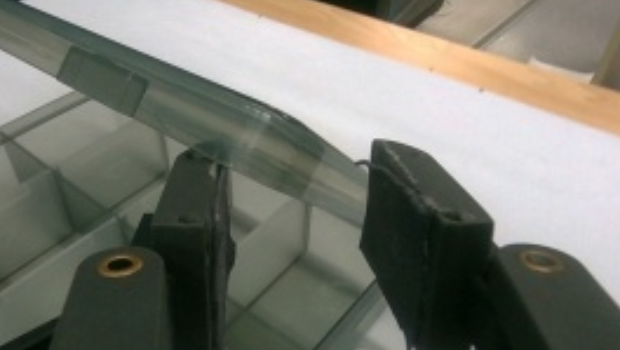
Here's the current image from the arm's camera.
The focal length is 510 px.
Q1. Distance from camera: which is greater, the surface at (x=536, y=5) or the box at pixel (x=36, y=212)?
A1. surface at (x=536, y=5)

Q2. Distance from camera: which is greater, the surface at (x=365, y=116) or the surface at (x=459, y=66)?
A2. surface at (x=459, y=66)

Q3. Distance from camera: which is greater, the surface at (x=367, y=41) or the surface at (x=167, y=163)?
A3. surface at (x=367, y=41)

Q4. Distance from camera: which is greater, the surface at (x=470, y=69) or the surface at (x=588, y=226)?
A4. surface at (x=470, y=69)

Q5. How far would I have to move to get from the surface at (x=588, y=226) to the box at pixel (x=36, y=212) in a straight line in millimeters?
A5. 270

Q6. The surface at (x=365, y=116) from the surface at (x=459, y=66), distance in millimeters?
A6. 147

